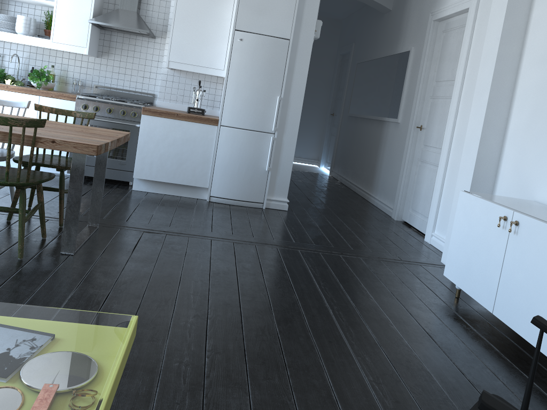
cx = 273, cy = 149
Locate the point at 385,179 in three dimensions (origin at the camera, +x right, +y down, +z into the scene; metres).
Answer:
(1.46, 0.40, 6.15)

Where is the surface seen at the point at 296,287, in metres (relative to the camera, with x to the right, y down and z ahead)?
(0.14, 0.87, 2.96)

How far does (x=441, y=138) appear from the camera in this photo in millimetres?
4918

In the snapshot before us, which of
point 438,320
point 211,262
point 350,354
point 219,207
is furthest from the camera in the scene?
point 219,207

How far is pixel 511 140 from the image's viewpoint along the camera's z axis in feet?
12.1

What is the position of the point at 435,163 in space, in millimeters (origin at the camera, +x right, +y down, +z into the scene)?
(1711, 149, 4965)

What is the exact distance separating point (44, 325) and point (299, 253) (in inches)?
223

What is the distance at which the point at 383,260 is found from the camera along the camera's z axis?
12.6 feet

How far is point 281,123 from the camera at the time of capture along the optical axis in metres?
5.05

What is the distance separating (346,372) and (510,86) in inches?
107

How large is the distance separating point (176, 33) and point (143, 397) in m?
4.04

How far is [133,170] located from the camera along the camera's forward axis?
503 centimetres

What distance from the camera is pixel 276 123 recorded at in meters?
5.00

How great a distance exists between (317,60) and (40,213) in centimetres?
757

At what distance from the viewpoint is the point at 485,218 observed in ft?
9.58

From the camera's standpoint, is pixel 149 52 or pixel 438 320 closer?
pixel 438 320

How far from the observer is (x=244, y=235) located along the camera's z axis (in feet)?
12.9

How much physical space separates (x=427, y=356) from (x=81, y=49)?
4497mm

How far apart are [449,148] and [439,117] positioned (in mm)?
551

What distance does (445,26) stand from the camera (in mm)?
5212

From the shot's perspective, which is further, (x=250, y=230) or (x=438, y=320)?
(x=250, y=230)

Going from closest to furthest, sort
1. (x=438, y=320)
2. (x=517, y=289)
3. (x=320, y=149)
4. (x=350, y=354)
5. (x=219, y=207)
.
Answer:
(x=350, y=354) → (x=517, y=289) → (x=438, y=320) → (x=219, y=207) → (x=320, y=149)

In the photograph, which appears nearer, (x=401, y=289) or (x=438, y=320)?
(x=438, y=320)
